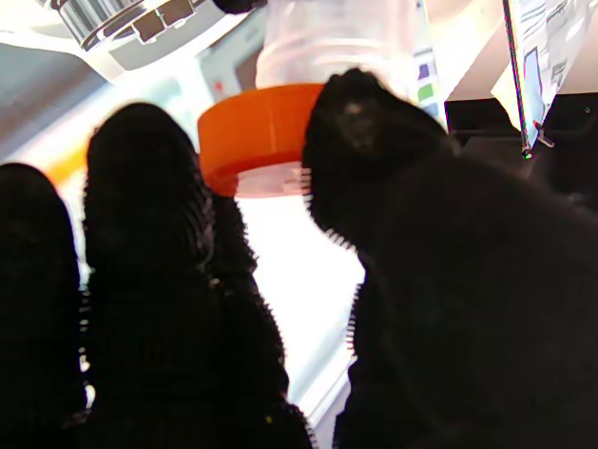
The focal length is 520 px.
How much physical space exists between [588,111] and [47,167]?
399.5 cm

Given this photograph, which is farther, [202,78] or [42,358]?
[202,78]

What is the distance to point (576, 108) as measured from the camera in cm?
383.8

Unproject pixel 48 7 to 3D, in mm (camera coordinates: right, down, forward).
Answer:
(-291, -250, 591)

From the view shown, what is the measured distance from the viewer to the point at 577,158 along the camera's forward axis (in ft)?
12.024

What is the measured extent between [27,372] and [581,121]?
4.255 m

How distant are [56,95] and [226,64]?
30.7cm

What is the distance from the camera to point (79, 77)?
62.0 centimetres

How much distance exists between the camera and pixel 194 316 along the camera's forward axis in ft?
0.300

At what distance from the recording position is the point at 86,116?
2.050ft

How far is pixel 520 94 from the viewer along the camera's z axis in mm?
1733

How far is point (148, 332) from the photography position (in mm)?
87

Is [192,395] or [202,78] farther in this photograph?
[202,78]

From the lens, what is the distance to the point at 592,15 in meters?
2.581

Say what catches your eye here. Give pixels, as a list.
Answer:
- orange cap (256, 139)

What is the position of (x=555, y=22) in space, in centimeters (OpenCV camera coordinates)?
(93.9, -74.1, 203.3)

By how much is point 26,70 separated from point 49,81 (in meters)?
0.028
